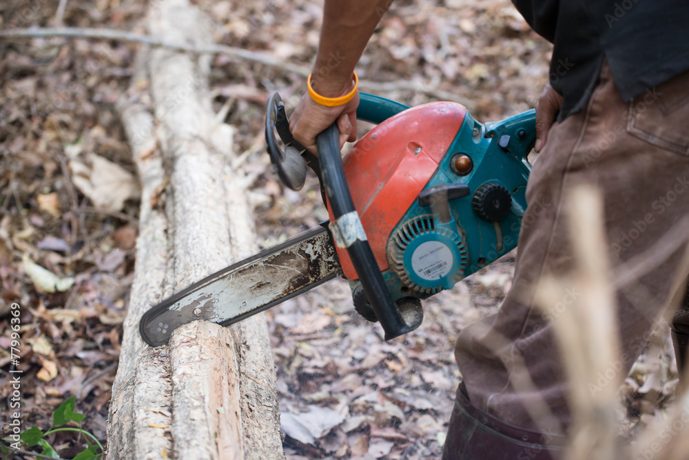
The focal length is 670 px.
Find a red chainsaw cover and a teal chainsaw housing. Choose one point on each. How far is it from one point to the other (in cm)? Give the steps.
Red chainsaw cover: pixel (395, 170), depth ~ 79.9 cm
Teal chainsaw housing: pixel (443, 199), depth ~ 79.2 cm
Difference in the image plane ~ 6.6 cm
Depth difference = 79.9 - 79.2 = 0.7 cm
Distance = sqrt(difference in the image plane**2 + depth difference**2) = sqrt(6.6**2 + 0.7**2) = 6.6 cm
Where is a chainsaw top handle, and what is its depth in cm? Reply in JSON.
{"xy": [357, 236], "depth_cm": 73.4}
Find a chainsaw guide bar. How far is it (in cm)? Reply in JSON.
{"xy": [247, 286], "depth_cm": 88.7}
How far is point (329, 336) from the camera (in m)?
1.199
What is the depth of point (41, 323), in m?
1.201
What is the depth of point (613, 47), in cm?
60.7
